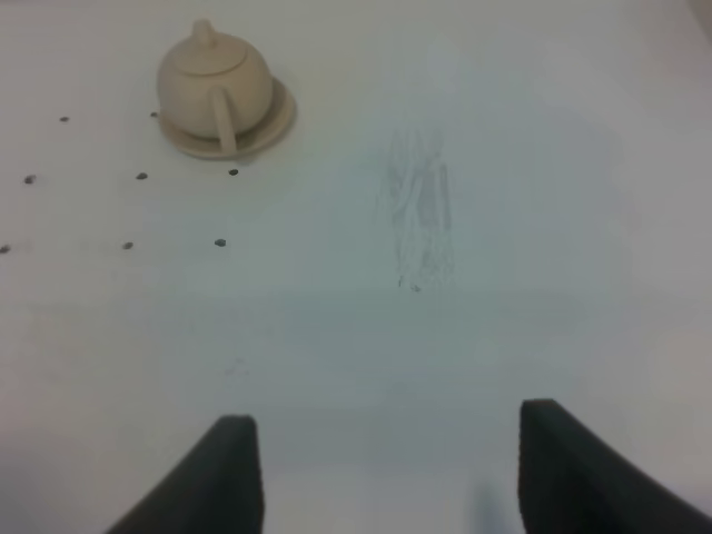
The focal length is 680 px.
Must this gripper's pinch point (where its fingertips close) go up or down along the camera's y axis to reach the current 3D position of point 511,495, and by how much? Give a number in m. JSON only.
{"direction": "down", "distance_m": 0.091}

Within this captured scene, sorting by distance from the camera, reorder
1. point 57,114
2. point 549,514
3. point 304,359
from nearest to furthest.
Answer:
point 549,514 → point 304,359 → point 57,114

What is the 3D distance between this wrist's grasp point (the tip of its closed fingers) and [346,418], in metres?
0.276

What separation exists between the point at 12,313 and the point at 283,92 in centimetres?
26.3

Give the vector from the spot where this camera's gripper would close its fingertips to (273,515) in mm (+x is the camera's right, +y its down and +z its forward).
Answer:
(-48, 101, 240)

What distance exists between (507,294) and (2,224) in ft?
1.168

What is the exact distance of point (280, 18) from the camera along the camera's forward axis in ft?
2.048

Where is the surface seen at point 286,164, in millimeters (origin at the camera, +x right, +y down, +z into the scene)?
(-55, -80, 518)

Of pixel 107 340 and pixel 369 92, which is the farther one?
pixel 369 92

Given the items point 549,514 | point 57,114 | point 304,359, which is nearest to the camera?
point 549,514

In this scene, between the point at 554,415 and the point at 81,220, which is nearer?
the point at 554,415

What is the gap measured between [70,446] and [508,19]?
1.630ft

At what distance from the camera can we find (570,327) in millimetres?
422

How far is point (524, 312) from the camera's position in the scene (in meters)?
0.430

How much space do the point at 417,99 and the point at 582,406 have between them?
0.932 feet

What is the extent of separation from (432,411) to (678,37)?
421mm

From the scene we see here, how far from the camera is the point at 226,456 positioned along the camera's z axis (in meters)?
0.099

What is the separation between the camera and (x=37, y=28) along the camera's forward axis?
0.621 m

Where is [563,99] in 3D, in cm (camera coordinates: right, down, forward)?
(16.5, -13.6, 55.1)

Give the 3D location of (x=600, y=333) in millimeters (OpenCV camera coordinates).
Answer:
(148, 40, 419)

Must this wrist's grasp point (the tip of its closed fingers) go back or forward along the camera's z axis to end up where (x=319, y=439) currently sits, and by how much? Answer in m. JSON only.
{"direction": "forward", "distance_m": 0.264}

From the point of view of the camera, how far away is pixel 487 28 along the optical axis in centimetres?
61.0

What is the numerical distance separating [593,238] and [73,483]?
0.356 meters

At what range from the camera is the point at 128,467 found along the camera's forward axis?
14.91 inches

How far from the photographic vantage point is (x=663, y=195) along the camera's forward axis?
0.487 metres

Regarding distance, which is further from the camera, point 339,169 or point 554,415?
point 339,169

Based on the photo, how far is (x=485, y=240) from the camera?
0.465m
